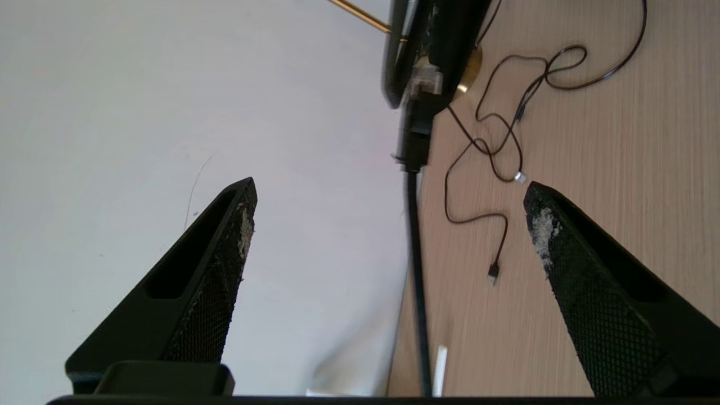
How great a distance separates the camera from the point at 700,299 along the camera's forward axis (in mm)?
312

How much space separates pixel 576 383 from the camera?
15.01 inches

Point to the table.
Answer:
[619, 113]
